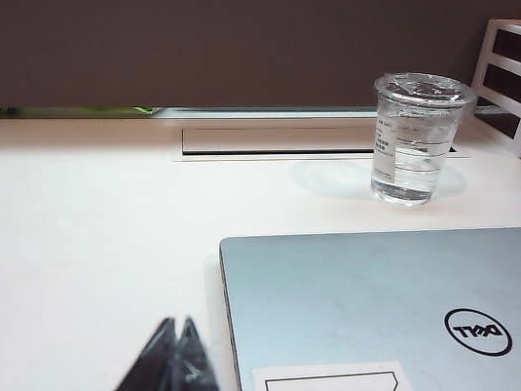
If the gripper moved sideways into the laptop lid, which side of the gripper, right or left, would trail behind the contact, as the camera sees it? Left
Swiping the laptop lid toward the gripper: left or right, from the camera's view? Left
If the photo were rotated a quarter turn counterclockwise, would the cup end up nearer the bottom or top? Top
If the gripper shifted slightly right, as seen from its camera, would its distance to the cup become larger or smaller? Smaller
